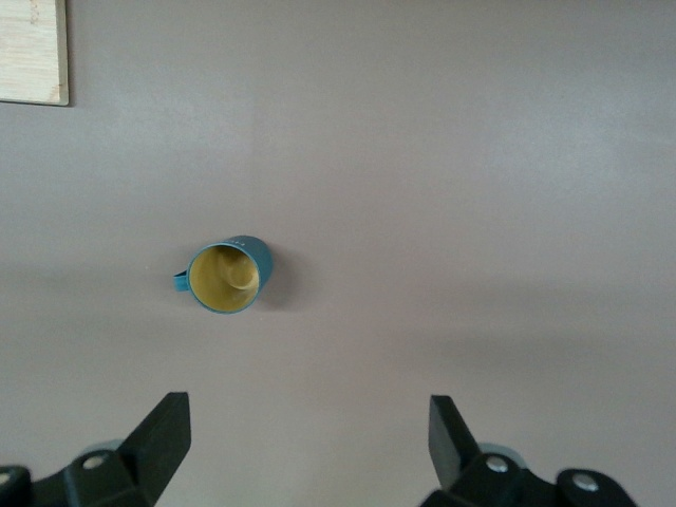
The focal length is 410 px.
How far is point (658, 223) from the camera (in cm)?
52.5
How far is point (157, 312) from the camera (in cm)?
56.3
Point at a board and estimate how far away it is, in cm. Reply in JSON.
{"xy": [34, 55], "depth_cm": 49.4}
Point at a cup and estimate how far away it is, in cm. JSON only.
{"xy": [226, 275], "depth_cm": 53.9}
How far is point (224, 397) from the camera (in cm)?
58.3
